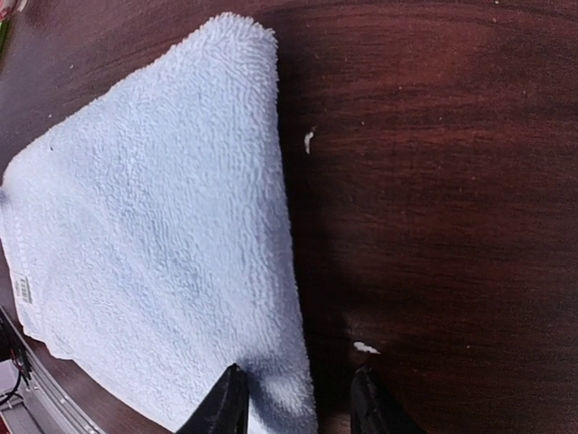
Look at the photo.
**Question:** Which is the more faraway one, the surface at [71, 246] or the surface at [231, 347]?
**Answer:** The surface at [71, 246] is the more distant one.

**Question:** Which is the more faraway one, the surface at [63, 115] or the surface at [228, 294]?
**Answer:** The surface at [63, 115] is the more distant one.

**Question:** Which is the more faraway one, the surface at [231, 369] or the surface at [96, 407]?
**Answer:** The surface at [96, 407] is the more distant one.

**Question:** Less than 100mm between the lens and the surface at [414, 41]?
**Answer:** Yes

**Question:** Not the pixel distance, the real one: how far is the surface at [228, 294] from the surface at [231, 369] in mm?
**Answer:** roughly 24mm

**Question:** Quick check: how far is the surface at [63, 115] from the surface at [71, 246] in mm?
**Answer:** Close to 99mm.

